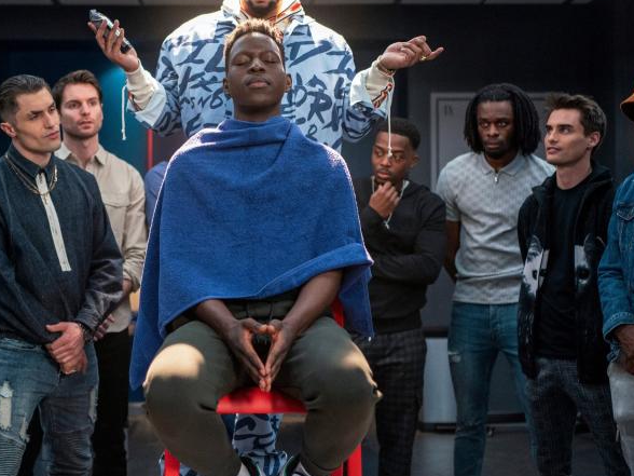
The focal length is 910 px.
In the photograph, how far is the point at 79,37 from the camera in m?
7.85

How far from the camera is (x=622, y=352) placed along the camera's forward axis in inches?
115

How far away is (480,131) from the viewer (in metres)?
3.95

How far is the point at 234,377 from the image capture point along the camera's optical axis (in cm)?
223

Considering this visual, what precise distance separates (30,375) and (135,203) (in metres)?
1.35

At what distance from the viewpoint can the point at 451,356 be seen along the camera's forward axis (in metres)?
3.91

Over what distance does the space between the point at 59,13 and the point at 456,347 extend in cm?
544

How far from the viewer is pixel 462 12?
320 inches

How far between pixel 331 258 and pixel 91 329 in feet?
3.64

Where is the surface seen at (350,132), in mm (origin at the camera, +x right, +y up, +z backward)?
(109, 342, -2956)

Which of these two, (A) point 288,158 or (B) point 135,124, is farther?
(B) point 135,124

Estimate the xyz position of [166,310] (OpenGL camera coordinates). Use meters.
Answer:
(-0.38, -0.18, -2.31)

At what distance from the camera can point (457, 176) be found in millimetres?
4054

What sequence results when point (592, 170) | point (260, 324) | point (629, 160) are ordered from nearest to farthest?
point (260, 324) → point (592, 170) → point (629, 160)

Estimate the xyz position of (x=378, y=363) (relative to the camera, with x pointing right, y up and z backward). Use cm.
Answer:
(26, -54, -398)

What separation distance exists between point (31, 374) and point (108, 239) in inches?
22.6

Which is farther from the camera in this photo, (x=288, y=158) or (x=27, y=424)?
(x=27, y=424)

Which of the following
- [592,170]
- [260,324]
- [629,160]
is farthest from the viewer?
[629,160]

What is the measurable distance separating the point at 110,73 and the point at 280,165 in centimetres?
587

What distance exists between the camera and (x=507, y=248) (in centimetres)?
387

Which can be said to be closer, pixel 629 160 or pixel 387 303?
pixel 387 303

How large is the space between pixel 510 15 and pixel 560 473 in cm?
566

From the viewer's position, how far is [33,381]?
2.87 metres
